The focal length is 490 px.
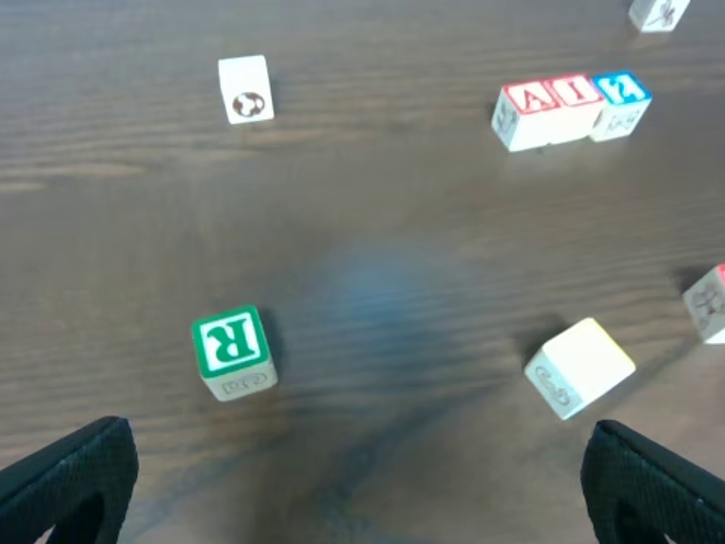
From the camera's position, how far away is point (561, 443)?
0.740 ft

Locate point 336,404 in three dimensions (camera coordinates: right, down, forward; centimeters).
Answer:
(-1.3, 6.3, 23.2)

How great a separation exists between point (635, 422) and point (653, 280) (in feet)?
0.283

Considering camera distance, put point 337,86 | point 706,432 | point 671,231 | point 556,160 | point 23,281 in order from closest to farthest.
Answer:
point 706,432, point 23,281, point 671,231, point 556,160, point 337,86

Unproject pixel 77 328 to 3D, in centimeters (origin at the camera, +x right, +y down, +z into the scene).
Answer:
(-14.7, 2.9, 25.0)

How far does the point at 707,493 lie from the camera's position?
2.59 inches

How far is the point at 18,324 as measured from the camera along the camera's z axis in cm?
25.0

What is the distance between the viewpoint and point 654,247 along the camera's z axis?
28.7 cm

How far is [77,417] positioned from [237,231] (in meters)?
0.125

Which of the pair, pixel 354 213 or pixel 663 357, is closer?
pixel 663 357

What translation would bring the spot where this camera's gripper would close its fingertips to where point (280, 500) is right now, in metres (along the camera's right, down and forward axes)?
(-0.033, 0.065, 0.114)

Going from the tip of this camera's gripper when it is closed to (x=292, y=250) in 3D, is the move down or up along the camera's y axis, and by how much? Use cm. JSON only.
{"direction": "up", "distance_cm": 4.6}

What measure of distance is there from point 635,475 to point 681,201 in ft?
0.939

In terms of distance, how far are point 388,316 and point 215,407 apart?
0.097 metres

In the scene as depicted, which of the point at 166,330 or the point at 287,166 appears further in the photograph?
the point at 287,166

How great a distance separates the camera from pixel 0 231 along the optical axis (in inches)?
11.09

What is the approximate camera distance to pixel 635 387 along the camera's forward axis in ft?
0.790

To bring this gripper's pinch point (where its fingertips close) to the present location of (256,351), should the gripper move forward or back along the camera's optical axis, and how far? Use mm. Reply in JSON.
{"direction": "forward", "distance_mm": 119}

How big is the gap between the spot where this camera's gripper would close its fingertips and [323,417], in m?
0.139

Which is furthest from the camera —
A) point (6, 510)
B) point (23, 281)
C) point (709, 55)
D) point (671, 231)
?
point (709, 55)

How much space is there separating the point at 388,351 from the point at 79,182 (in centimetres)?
22.1

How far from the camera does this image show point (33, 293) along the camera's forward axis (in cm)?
26.0

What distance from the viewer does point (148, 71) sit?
1.194 ft

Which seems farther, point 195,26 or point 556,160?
point 195,26

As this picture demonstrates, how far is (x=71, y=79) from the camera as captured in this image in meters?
0.358

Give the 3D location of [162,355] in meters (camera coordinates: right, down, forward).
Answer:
(-0.100, 0.042, 0.243)

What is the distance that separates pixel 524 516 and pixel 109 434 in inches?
7.23
